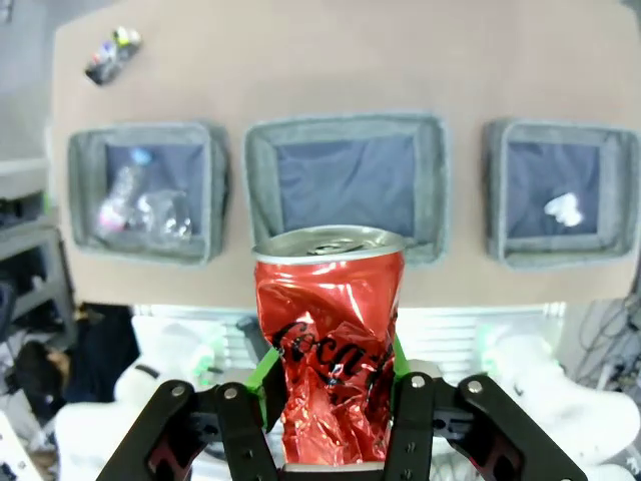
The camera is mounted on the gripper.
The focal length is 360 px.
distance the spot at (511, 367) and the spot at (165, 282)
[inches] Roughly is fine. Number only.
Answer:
28
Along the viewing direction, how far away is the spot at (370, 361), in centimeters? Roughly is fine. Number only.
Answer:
13
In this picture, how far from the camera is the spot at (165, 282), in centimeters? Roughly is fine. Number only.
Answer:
65
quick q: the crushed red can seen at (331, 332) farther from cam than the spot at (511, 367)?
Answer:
No.
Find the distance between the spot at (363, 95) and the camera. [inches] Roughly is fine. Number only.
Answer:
21
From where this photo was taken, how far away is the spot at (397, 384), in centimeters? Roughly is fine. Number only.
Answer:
11
